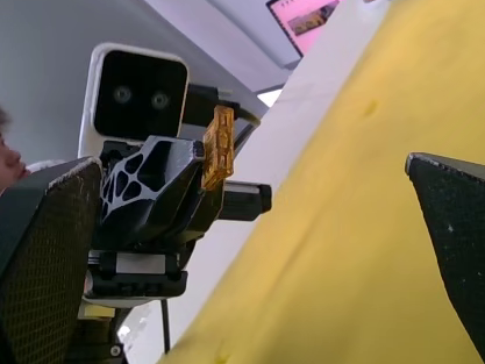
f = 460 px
the orange fuse length estimate: 0.02m
